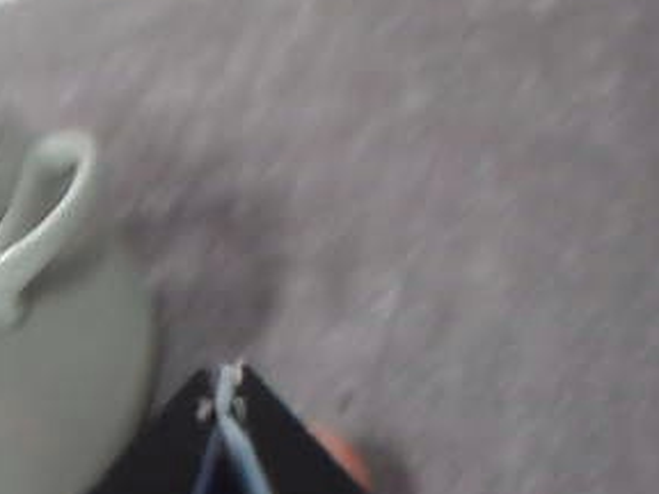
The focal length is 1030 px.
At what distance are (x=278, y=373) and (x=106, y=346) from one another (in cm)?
7.2

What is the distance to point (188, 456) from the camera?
0.10 metres

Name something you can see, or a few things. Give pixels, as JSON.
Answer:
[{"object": "egg", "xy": [344, 456]}]

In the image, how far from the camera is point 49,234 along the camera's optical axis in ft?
1.03

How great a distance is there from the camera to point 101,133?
24.56 inches

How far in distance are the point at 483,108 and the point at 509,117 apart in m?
0.02

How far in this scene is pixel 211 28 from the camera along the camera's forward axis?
2.184 feet

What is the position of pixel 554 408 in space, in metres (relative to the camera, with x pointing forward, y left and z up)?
(0.344, -0.072, -0.051)

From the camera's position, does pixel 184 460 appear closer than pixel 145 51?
Yes

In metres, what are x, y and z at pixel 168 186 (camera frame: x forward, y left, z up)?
(0.546, 0.086, 0.032)

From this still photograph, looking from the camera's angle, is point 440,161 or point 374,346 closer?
point 374,346

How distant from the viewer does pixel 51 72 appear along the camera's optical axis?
28.64 inches

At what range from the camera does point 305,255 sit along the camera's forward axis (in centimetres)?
45.4

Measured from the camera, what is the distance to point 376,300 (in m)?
0.41

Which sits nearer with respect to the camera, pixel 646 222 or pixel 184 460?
pixel 184 460

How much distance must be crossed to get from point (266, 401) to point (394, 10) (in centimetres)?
48.8

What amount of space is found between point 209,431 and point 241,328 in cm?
32.8

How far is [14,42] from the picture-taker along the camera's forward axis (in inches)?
31.75
